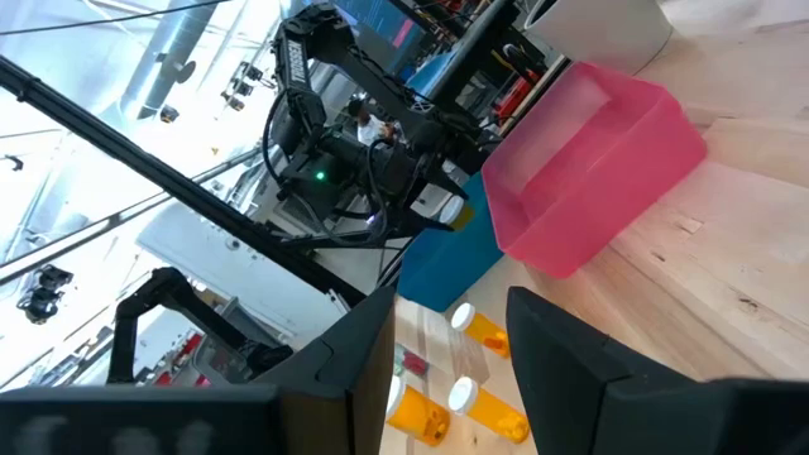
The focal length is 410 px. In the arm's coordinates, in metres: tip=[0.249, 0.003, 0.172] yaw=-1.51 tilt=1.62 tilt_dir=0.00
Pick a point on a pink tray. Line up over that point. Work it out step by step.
Pink tray: at (554, 214)
Going straight down, the gripper lands: below the picture
Gap right in the picture ≈ 0.039 m
Gap up in the picture ≈ 0.252 m
Picture right, in the arm's axes = (cos(yaw), sin(yaw)) = (cos(-1.51), sin(-1.51)) = (0.061, -0.998)
Picture up, in the arm's axes = (-sin(yaw), cos(yaw)) = (0.998, 0.061)
Move = gap right × picture right + gap up × picture up = 0.039 × (0.061, -0.998) + 0.252 × (0.998, 0.061) = (0.254, -0.024) m
Goal = tip + move = (0.249, 0.003) + (0.254, -0.024) = (0.503, -0.021) m
Distance to move = √(0.254² + (-0.024)²) = 0.255 m
Lined up already (within 0.02 m)? 0.255 ≥ 0.02, so no
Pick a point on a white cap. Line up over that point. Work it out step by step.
White cap: at (464, 389)
Going straight down, the gripper lands: below the picture
Gap right in the picture ≈ -0.108 m
Gap up in the picture ≈ 0.166 m
Picture right, in the arm's axes = (cos(yaw), sin(yaw)) = (cos(-1.51), sin(-1.51)) = (0.061, -0.998)
Picture up, in the arm's axes = (-sin(yaw), cos(yaw)) = (0.998, 0.061)
Move = gap right × picture right + gap up × picture up = -0.108 × (0.061, -0.998) + 0.166 × (0.998, 0.061) = (0.159, 0.118) m
Goal = tip + move = (0.249, 0.003) + (0.159, 0.118) = (0.408, 0.121) m
Distance to move = √(0.159² + 0.118²) = 0.198 m
Lined up already (within 0.02 m)? 0.198 ≥ 0.02, so no
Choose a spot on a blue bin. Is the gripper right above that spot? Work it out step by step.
Blue bin: at (448, 259)
Going straight down, the gripper lands: below the picture
Gap right in the picture ≈ -0.090 m
Gap up in the picture ≈ 0.411 m
Picture right, in the arm's axes = (cos(yaw), sin(yaw)) = (cos(-1.51), sin(-1.51)) = (0.061, -0.998)
Picture up, in the arm's axes = (-sin(yaw), cos(yaw)) = (0.998, 0.061)
Move = gap right × picture right + gap up × picture up = -0.090 × (0.061, -0.998) + 0.411 × (0.998, 0.061) = (0.405, 0.115) m
Goal = tip + move = (0.249, 0.003) + (0.405, 0.115) = (0.654, 0.118) m
Distance to move = √(0.405² + 0.115²) = 0.421 m
Lined up (within 0.02 m)? 0.421 ≥ 0.02, so no
